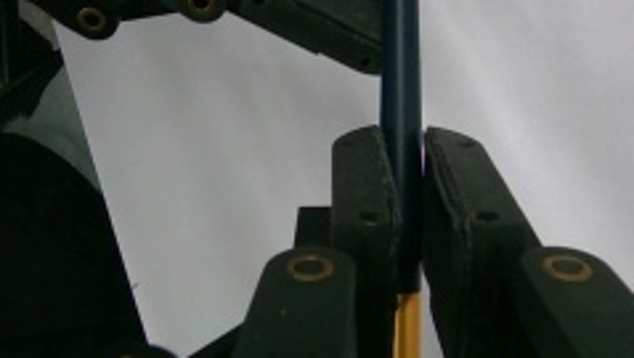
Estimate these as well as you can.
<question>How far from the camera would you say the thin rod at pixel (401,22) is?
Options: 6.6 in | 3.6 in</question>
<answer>3.6 in</answer>
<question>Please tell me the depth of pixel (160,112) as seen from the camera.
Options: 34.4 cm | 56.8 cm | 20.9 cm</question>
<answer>20.9 cm</answer>
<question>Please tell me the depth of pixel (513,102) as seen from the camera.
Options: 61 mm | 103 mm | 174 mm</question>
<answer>174 mm</answer>
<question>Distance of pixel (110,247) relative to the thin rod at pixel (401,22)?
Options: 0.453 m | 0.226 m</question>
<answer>0.226 m</answer>
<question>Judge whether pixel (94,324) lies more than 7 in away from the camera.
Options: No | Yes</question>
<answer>Yes</answer>
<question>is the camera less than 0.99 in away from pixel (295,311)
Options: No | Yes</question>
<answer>No</answer>
